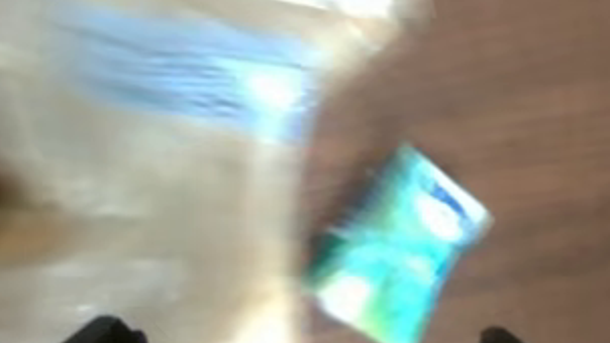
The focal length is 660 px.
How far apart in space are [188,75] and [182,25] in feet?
0.070

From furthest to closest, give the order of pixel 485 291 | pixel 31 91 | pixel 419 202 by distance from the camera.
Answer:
1. pixel 485 291
2. pixel 419 202
3. pixel 31 91

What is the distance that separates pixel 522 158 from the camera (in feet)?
1.075

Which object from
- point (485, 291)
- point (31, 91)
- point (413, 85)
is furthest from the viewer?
point (485, 291)

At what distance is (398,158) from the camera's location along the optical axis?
1.000ft

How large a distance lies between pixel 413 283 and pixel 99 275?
0.433 ft

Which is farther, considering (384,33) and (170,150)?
(384,33)

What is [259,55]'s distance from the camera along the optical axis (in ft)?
0.930

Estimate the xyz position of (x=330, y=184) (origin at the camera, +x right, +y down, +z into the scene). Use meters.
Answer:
(0.011, 0.006, 0.300)

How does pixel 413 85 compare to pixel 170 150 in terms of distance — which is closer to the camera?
pixel 170 150

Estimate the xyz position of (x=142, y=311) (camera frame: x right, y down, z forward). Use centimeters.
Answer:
(-6.9, 5.9, 28.4)

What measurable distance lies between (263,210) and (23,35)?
0.123 m

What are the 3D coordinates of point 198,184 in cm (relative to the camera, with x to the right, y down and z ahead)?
(-4.6, 0.5, 28.3)

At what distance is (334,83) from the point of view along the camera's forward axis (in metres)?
0.295

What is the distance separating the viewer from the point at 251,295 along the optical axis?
0.972 feet

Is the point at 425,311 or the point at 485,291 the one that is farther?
the point at 485,291

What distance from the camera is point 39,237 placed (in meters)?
0.268

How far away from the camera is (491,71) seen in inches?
12.47

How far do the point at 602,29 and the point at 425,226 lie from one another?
149 mm

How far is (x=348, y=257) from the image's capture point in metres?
0.288

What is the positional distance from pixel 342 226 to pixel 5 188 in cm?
14.4

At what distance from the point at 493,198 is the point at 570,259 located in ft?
0.188

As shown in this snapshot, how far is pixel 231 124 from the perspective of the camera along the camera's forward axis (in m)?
0.284
